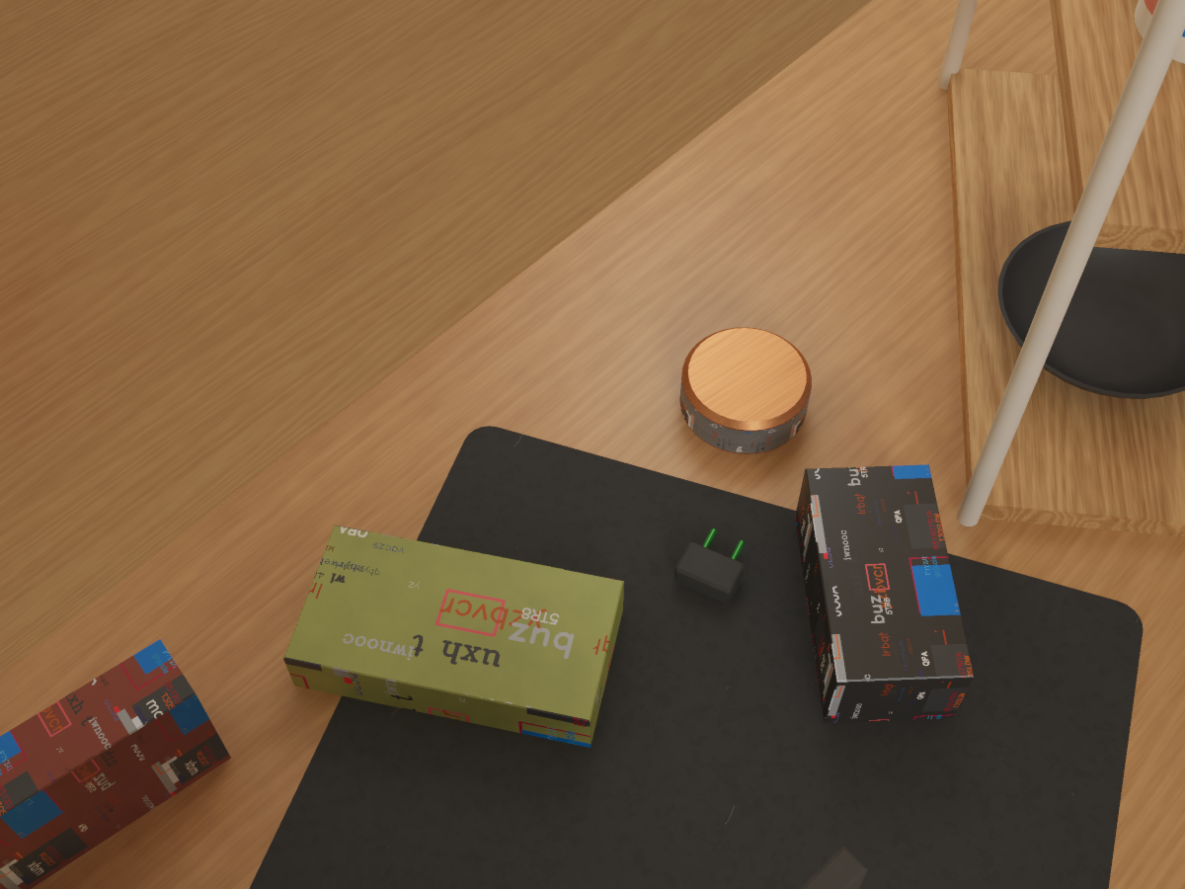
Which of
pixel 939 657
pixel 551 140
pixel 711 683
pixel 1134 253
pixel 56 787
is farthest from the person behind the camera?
pixel 551 140

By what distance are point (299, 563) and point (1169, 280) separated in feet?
2.017

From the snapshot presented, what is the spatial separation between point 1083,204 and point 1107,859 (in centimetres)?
36.0

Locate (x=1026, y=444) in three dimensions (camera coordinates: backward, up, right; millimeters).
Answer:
(-910, 0, 280)

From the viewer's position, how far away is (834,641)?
785 millimetres

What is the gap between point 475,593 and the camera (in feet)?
2.706

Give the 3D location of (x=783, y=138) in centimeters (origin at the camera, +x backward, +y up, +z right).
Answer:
(-109.5, 23.7, 14.8)

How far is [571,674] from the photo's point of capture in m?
0.795

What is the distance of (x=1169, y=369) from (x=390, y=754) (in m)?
0.561

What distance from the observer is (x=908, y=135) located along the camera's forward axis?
43.17 inches

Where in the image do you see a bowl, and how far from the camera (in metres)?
[1104, 316], 0.965 metres

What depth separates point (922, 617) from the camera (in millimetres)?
793

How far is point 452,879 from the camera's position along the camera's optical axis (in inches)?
30.19

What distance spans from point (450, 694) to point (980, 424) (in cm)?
38.8

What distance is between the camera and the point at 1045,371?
3.096 ft

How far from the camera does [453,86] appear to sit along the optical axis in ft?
8.281

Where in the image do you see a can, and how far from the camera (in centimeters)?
(745,390), 91.2 centimeters

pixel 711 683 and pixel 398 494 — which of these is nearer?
pixel 711 683

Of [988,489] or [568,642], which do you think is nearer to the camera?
[568,642]
